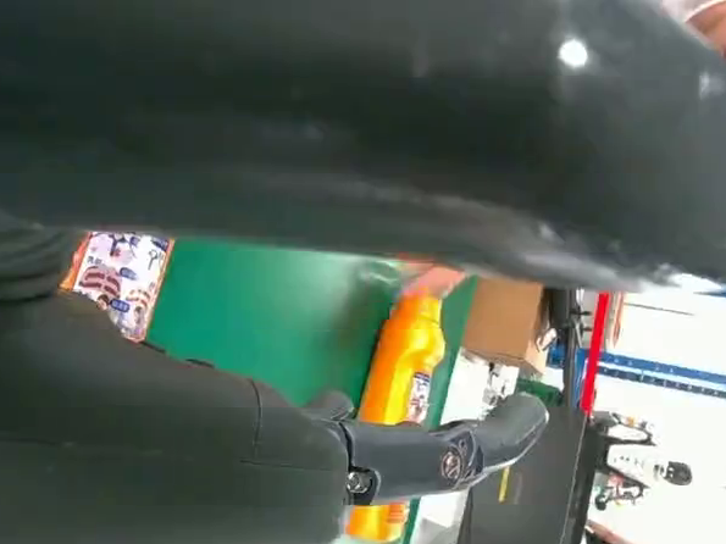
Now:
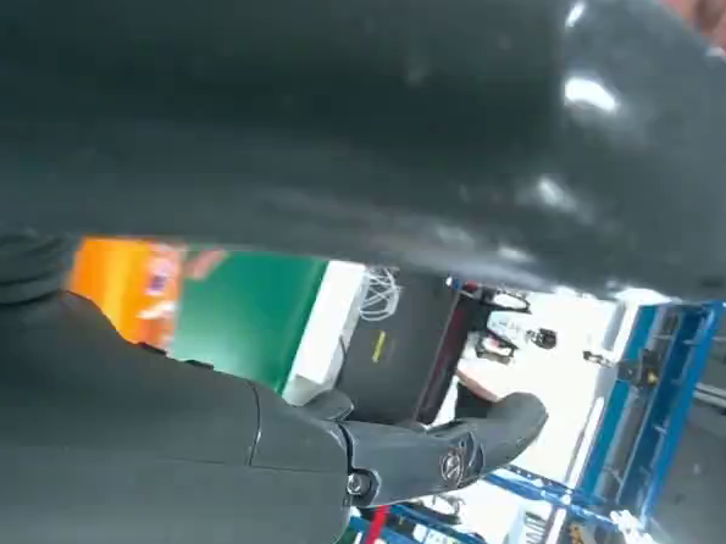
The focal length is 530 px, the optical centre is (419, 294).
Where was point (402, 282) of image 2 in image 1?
hidden
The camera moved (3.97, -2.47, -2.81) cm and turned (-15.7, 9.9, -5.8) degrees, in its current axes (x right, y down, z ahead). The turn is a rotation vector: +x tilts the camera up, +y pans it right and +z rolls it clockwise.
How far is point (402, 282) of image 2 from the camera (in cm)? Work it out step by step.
Same point in image 1: hidden, so can't triangulate
Depth ≈ 103.4 cm
